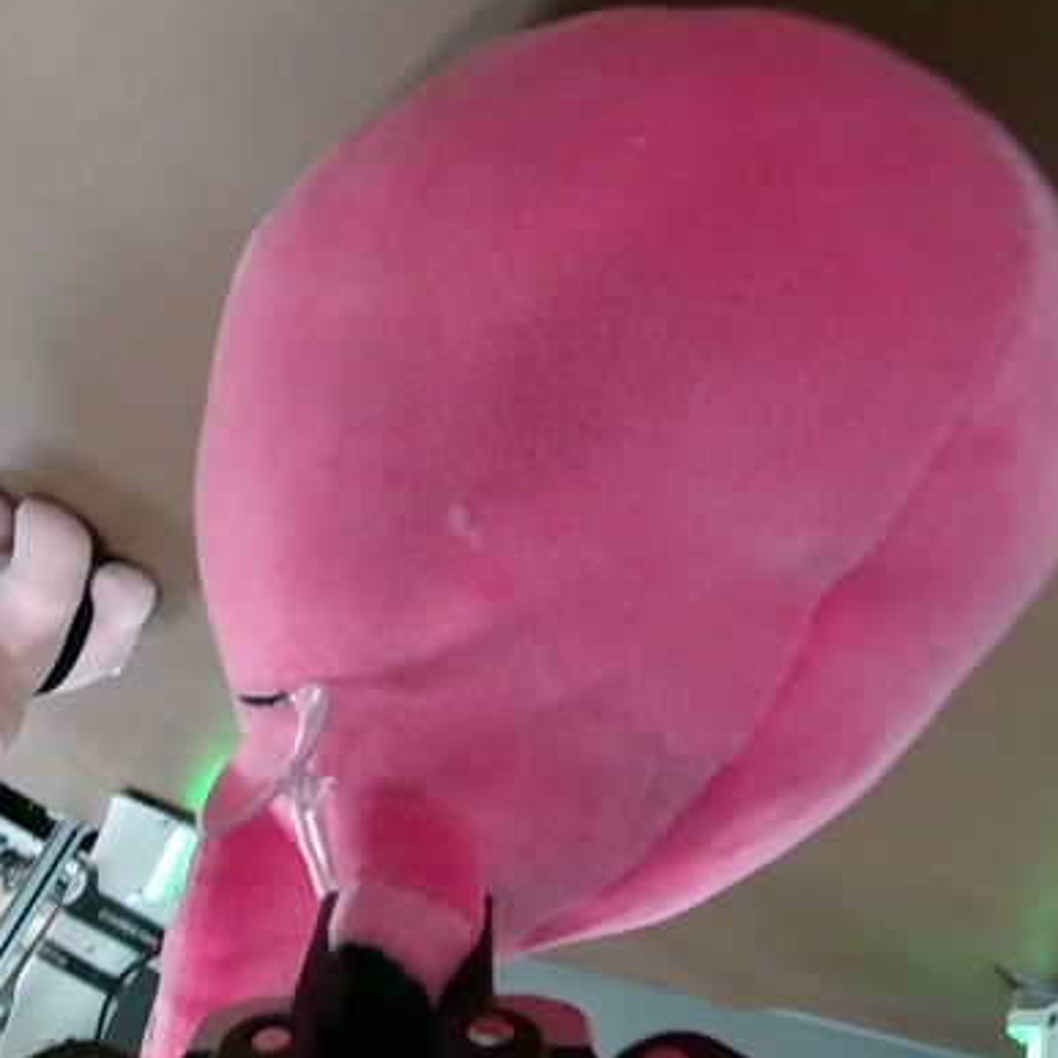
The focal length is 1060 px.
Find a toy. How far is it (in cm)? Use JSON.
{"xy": [646, 446], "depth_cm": 13.6}
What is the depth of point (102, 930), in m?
1.146
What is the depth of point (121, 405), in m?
0.430
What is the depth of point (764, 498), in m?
0.139
